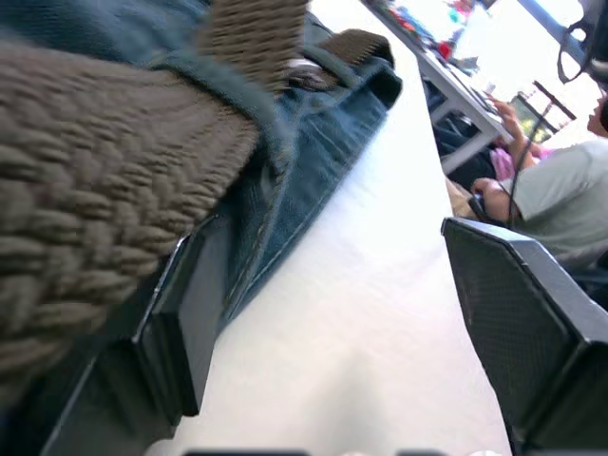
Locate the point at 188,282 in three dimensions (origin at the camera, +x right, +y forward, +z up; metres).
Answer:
(-0.021, 0.064, -0.010)

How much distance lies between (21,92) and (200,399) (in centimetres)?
6.3

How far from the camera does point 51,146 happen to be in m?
0.060

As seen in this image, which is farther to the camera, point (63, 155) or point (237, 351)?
point (237, 351)

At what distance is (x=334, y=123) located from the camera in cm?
18.7

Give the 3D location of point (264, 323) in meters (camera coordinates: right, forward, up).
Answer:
(-0.013, 0.113, -0.030)

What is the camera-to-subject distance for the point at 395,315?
0.157 meters

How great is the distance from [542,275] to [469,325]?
2.7cm

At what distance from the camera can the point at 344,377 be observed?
12.0 centimetres

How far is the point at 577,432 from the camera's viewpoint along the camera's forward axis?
59 mm

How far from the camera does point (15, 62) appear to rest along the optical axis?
0.210ft

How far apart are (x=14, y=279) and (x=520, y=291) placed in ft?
0.253

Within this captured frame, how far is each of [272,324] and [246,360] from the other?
0.015 metres

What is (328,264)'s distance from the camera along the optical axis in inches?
5.95

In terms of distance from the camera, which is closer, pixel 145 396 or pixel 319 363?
pixel 145 396

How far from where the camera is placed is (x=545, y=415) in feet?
0.206

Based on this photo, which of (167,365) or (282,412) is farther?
(282,412)

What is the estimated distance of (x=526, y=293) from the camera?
0.213ft

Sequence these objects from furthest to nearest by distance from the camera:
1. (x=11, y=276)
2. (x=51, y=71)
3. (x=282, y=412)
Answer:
(x=282, y=412), (x=51, y=71), (x=11, y=276)

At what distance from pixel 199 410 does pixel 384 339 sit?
87 millimetres

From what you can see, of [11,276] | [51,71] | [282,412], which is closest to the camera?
[11,276]

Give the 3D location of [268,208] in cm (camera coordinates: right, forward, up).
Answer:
(-1.1, 9.9, 0.4)

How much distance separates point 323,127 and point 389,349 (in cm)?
10.4
